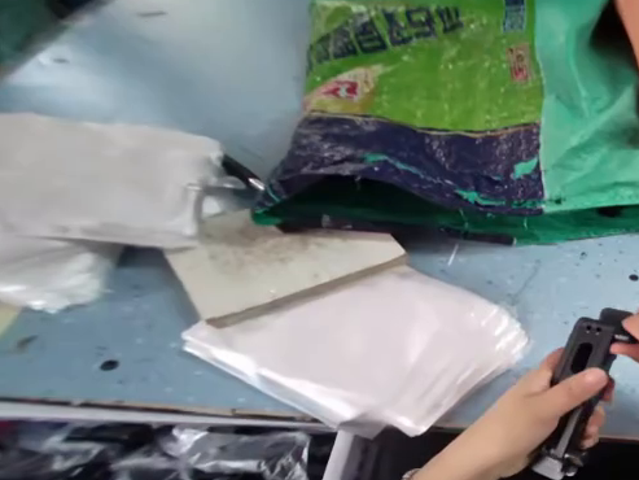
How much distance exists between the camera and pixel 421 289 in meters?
0.46

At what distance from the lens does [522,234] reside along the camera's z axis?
47.2 centimetres

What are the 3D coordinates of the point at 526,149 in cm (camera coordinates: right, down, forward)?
(19.6, -14.5, 45.7)

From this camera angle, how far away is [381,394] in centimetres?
41.3

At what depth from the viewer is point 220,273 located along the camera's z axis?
1.791ft

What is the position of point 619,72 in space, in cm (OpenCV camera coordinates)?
(33.5, -30.4, 48.7)

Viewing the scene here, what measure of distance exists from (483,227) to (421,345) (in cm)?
19.5

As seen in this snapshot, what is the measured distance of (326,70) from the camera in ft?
2.33

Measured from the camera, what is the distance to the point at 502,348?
0.39 metres

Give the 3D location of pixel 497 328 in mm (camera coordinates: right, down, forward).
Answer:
(147, 112, 408)

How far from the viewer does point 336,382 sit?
437 millimetres

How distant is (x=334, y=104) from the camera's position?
23.28 inches

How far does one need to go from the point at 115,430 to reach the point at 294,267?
1.965 ft

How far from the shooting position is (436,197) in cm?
42.6
